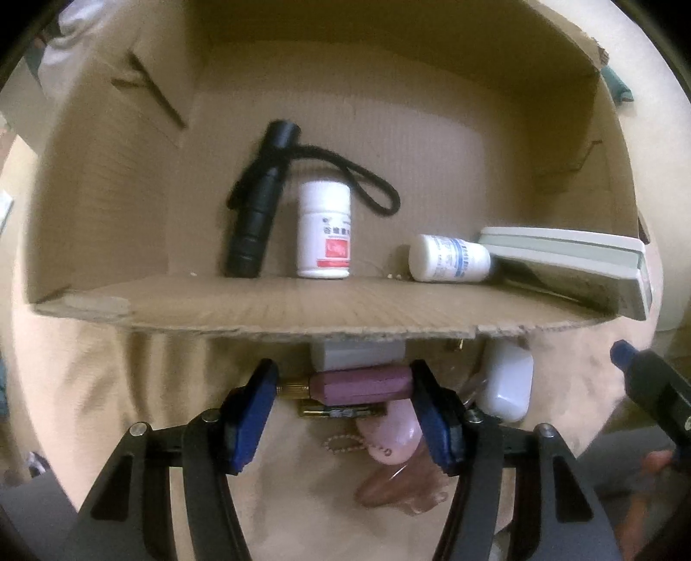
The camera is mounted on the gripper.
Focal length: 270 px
1. How far is the upright white bottle at [325, 231] from me, looking through this camera?
12.3 centimetres or so.
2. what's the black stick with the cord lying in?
the open cardboard box
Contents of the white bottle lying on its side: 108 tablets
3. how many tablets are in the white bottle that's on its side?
108 tablets
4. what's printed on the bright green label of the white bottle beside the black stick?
The label on that bottle is red and white, not bright green.
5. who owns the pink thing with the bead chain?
can't tell from the photo
